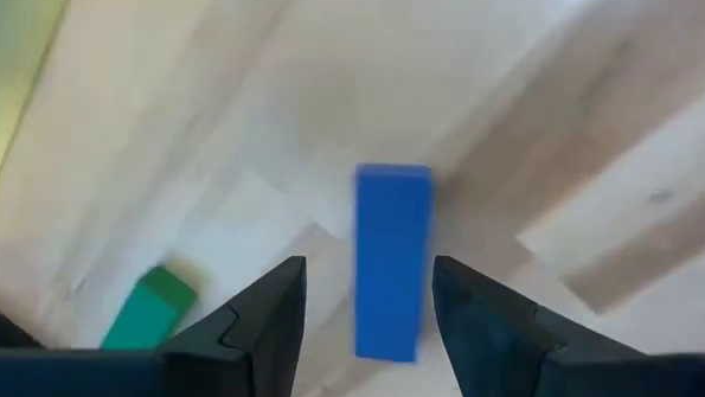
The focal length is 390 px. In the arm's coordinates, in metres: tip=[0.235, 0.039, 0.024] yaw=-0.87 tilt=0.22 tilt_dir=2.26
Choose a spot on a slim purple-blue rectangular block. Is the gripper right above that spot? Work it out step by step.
Slim purple-blue rectangular block: at (392, 186)
Where the gripper would land: (380, 253)
Gap right in the picture: about 0.003 m
Gap up in the picture: about 0.022 m
Picture right, in the arm's axes = (cos(yaw), sin(yaw)) = (cos(-0.87), sin(-0.87)) = (0.645, -0.764)
Picture up, in the arm's axes = (-sin(yaw), cos(yaw)) = (0.764, 0.645)
Move = gap right * picture right + gap up * picture up = 0.003 * (0.645, -0.764) + 0.022 * (0.764, 0.645) = (0.019, 0.012) m
Target = tip + move = (0.235, 0.039) + (0.019, 0.012) = (0.254, 0.051) m
Distance to move = sqrt(0.019^2 + 0.012^2) = 0.022 m
Lined up (within 0.02 m)? 0.022 >= 0.02, so no
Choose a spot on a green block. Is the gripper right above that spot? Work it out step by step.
Green block: at (161, 299)
Where the gripper would land: (380, 253)
Gap right in the picture: about -0.090 m
Gap up in the picture: about -0.034 m
Picture right, in the arm's axes = (cos(yaw), sin(yaw)) = (cos(-0.87), sin(-0.87)) = (0.645, -0.764)
Picture up, in the arm's axes = (-sin(yaw), cos(yaw)) = (0.764, 0.645)
Move = gap right * picture right + gap up * picture up = -0.090 * (0.645, -0.764) + (-0.034) * (0.764, 0.645) = (-0.084, 0.047) m
Target = tip + move = (0.235, 0.039) + (-0.084, 0.047) = (0.151, 0.086) m
Distance to move = sqrt((-0.084)^2 + 0.047^2) = 0.096 m
Lined up (within 0.02 m)? 0.096 >= 0.02, so no
